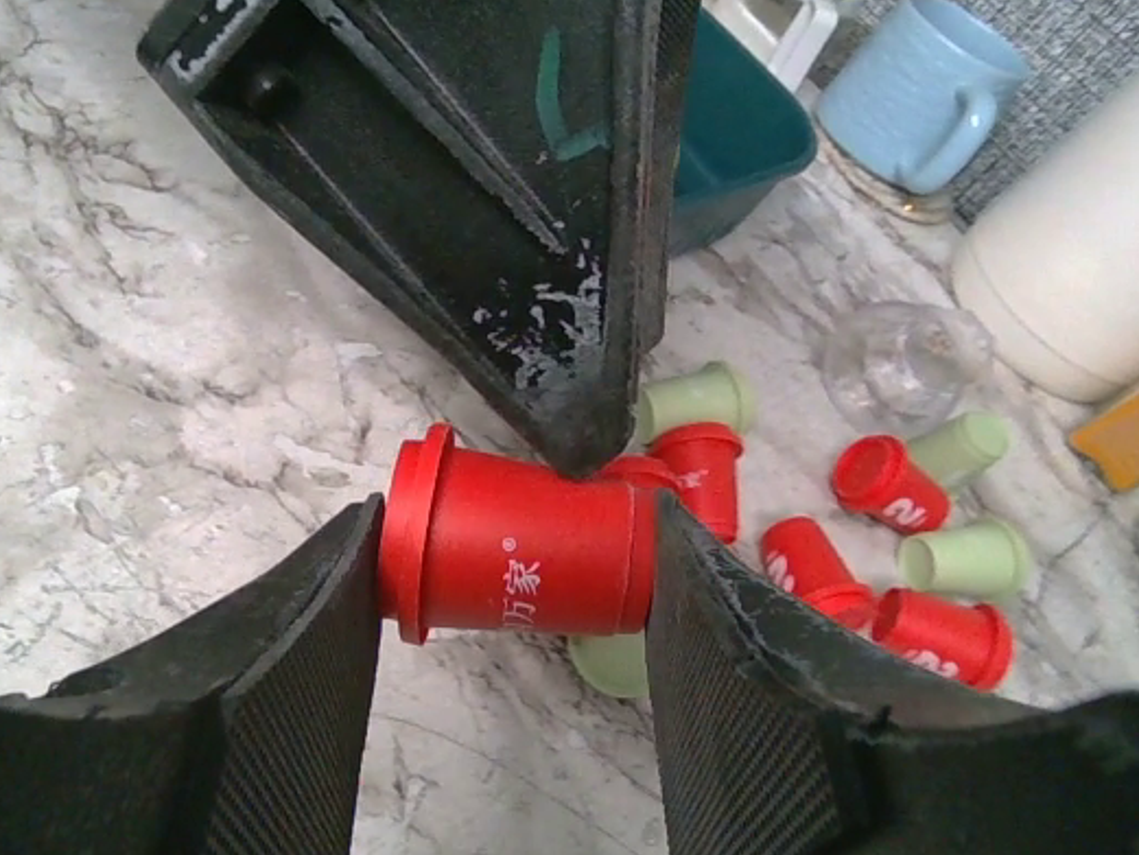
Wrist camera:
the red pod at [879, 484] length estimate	4.7 centimeters
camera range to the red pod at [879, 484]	35.7 centimeters
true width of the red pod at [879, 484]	2.9 centimeters
